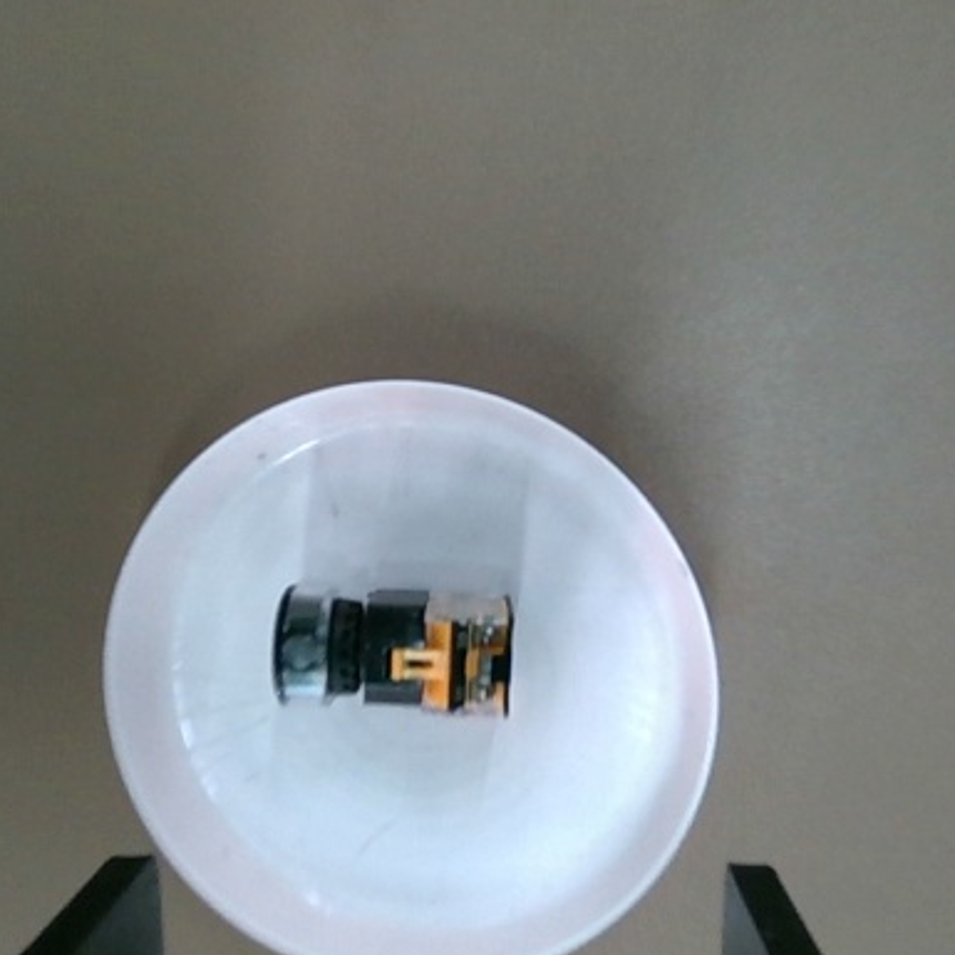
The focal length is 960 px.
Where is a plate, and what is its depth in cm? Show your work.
Pixel: (435, 943)
Endpoints: (190, 464), (632, 906)
Apparent size = sqrt((632 - 190)^2 + (906 - 464)^2) = 625 px
Physical size: about 18.8 cm
Depth = focal length * physical size / apparent size = 960 * 18.8 / 625 = 28.9 cm
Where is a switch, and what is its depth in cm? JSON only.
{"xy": [400, 651], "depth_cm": 26.6}
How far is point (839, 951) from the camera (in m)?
0.301
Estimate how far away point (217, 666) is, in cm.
30.6
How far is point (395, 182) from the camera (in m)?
0.286
